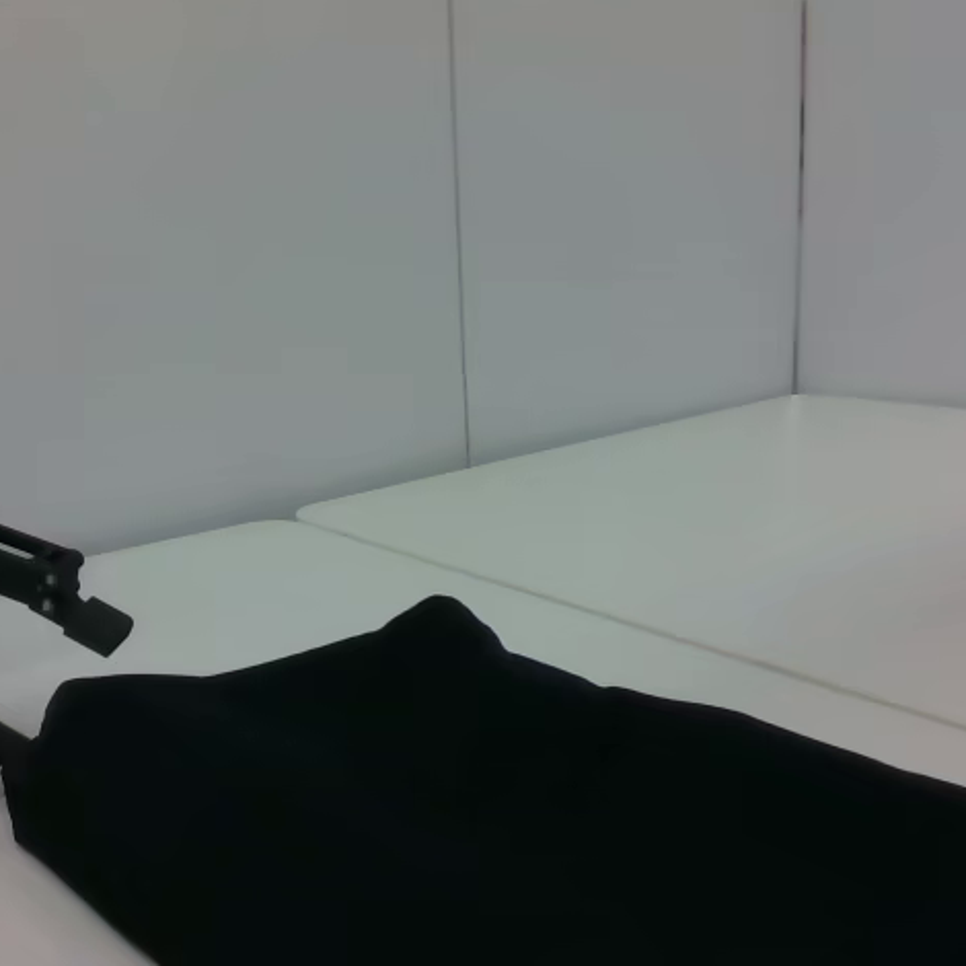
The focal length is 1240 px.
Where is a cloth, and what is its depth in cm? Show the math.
Pixel: (512, 804)
Endpoints: (5, 781), (946, 781)
Span in the image = 946 − 5 = 941 px
Actual span ≈ 33.1 cm
Distance = focal length × actual span / span in the image = 1240 × 33.1 / 941 = 43.6 cm
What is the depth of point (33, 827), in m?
0.438
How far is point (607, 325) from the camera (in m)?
1.070
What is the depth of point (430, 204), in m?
0.947
